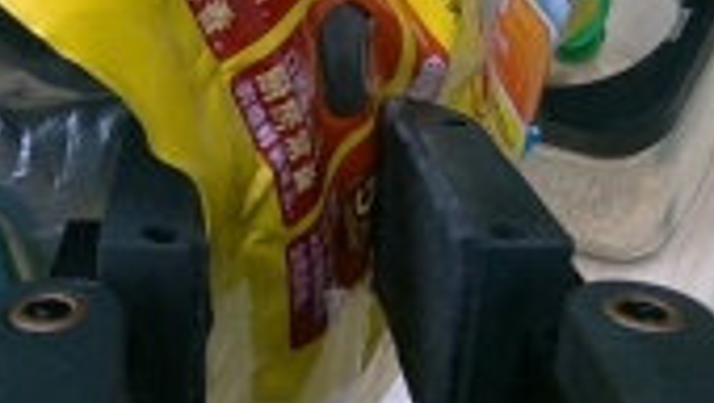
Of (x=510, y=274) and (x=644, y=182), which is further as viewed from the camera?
(x=644, y=182)

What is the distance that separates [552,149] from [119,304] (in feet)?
0.636

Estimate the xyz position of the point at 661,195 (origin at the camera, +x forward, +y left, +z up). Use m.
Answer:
(0.271, -0.085, 0.002)

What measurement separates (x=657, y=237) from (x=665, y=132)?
5.7 cm

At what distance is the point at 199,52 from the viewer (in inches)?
3.56

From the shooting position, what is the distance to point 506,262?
0.263 feet

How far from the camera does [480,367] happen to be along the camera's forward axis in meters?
0.083

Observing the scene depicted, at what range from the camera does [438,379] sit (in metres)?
0.086

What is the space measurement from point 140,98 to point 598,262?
23.9 cm

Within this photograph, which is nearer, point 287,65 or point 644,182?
point 287,65

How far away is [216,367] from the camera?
0.096m

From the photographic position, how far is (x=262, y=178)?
96 mm

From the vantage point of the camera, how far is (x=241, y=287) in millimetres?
97

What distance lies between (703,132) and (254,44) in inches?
8.44

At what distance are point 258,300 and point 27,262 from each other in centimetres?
2.8

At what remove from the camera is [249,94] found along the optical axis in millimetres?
94

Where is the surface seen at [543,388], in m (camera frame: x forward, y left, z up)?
(0.083, -0.016, -0.016)

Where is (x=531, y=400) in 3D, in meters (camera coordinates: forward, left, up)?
(0.084, -0.015, -0.018)

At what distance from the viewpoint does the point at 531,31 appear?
178 millimetres

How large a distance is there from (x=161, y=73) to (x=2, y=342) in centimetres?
3.1
